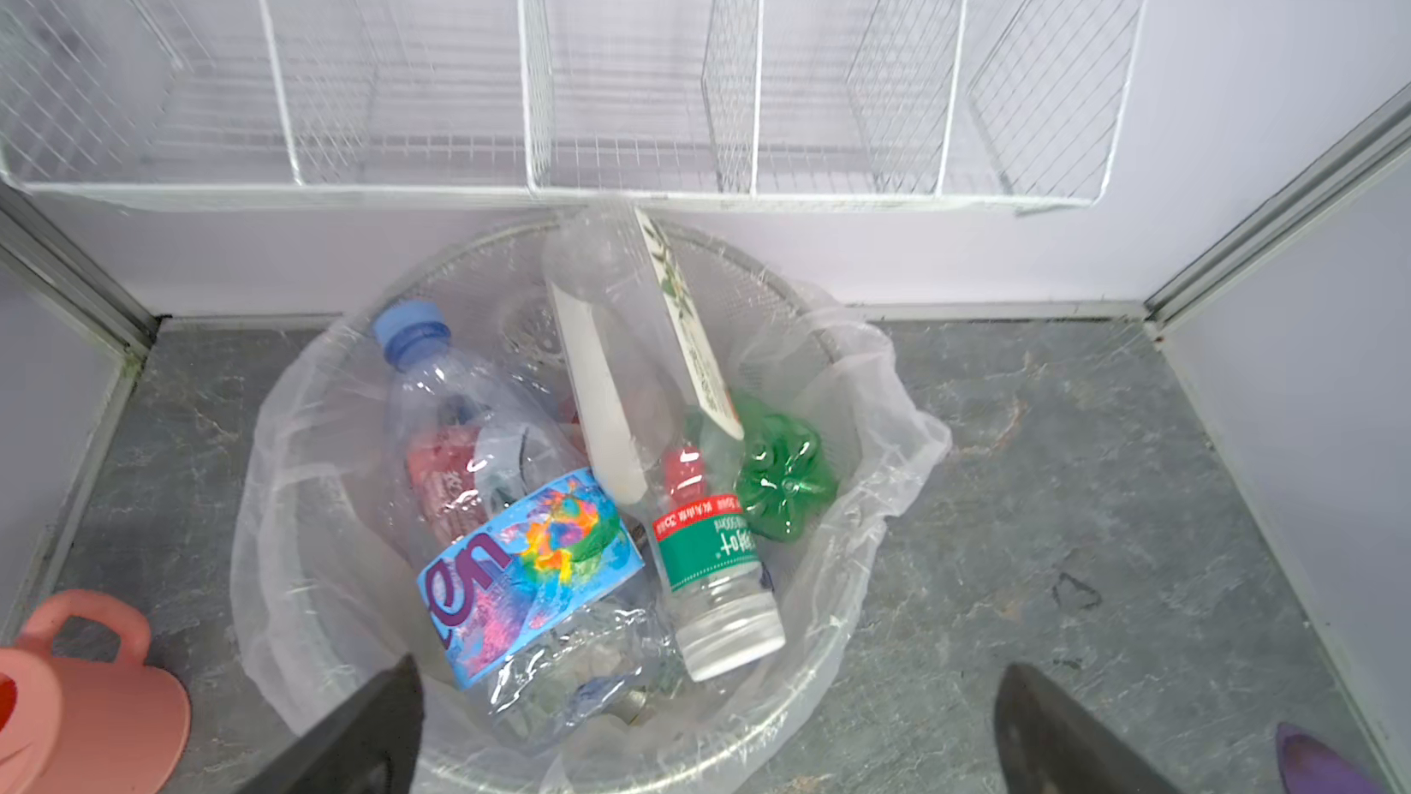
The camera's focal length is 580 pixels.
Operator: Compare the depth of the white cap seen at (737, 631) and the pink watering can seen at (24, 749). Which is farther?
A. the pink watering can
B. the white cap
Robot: A
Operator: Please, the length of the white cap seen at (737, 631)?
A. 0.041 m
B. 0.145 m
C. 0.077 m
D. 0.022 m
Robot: A
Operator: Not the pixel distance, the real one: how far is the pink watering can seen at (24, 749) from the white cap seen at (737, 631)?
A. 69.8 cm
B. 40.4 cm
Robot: B
